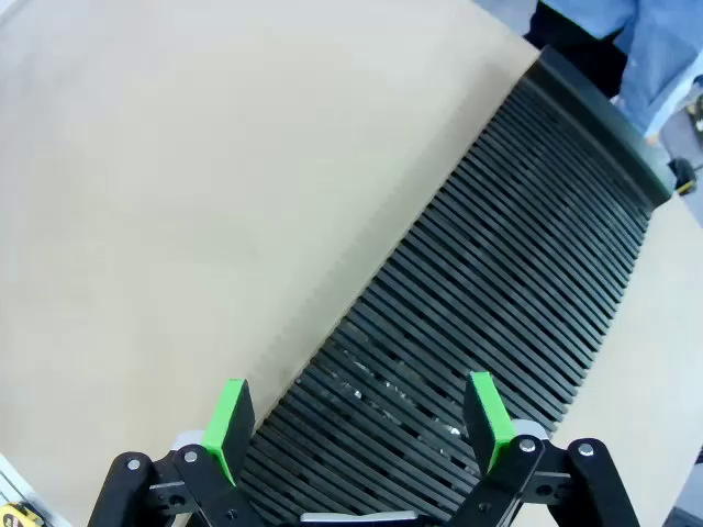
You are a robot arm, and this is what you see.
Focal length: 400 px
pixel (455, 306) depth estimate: 0.25 m
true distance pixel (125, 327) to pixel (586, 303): 0.33 m
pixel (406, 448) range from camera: 0.23 m
